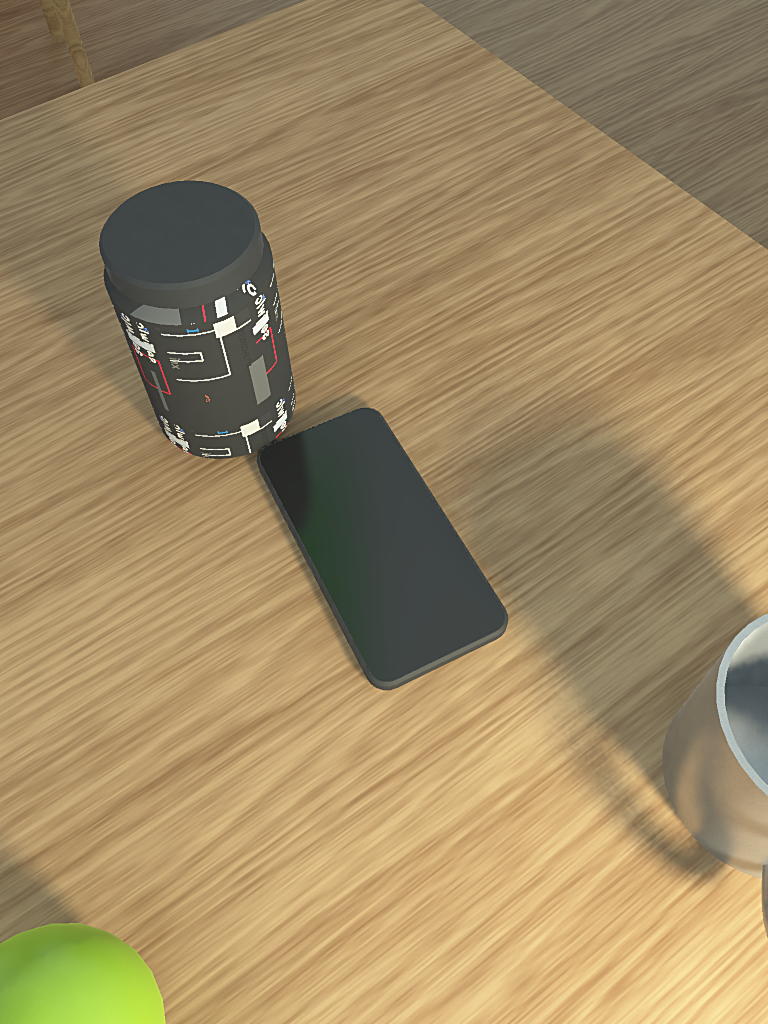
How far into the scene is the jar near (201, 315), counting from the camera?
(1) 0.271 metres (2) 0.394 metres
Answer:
(2)
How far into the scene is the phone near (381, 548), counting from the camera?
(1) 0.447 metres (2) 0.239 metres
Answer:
(1)
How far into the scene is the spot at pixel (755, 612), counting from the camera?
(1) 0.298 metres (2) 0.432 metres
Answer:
(2)
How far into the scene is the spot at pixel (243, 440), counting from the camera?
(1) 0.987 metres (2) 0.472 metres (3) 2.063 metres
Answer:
(2)
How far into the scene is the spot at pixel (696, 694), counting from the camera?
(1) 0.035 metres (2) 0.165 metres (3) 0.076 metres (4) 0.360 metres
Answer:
(4)
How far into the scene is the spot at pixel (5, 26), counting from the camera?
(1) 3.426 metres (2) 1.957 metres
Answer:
(2)
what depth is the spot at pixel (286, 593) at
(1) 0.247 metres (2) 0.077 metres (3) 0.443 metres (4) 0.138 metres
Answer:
(3)
